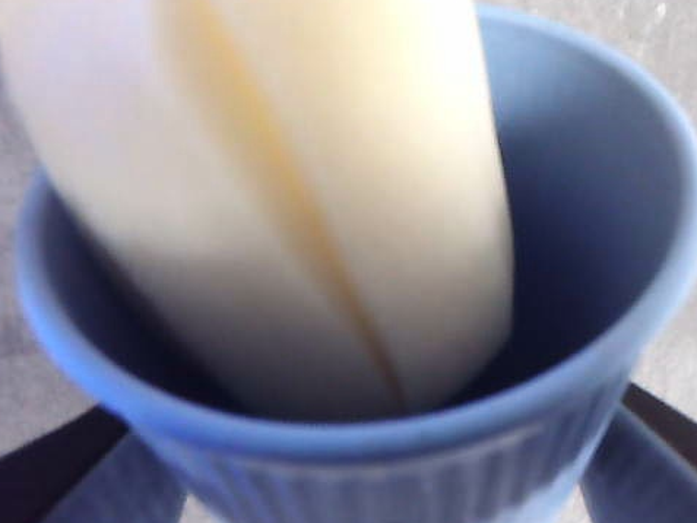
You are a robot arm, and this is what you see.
The estimated distance from the sponge at (272, 149) to the cup at (608, 266) is 51 mm.
The sponge at (272, 149) lies at roughly 78 mm from the camera.
From the lens, the cup at (608, 266) is about 94 mm away.
Comparing how far point (164, 349) and point (249, 2) are from the camera, the farther is point (164, 349).
